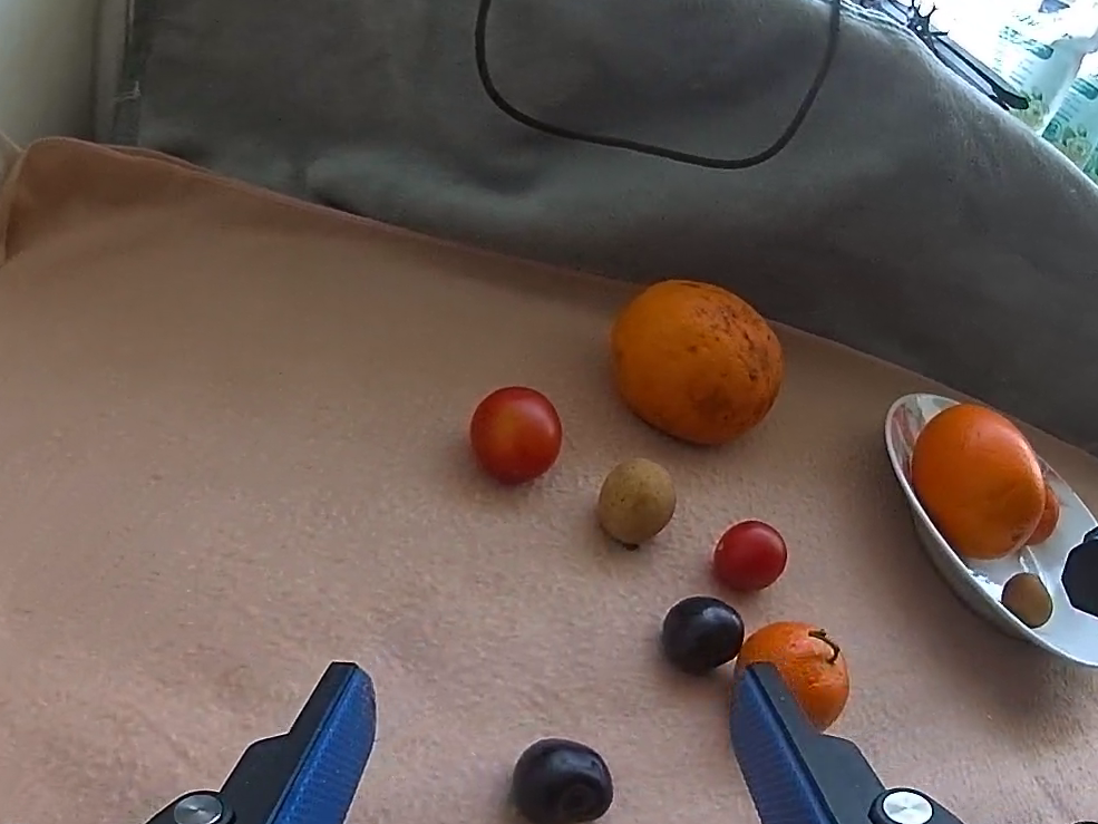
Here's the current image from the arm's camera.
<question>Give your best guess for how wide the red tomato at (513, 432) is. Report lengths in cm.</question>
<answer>Maybe 3.1 cm.</answer>
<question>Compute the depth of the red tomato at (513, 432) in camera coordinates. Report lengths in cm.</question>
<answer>Its depth is about 22.5 cm.</answer>
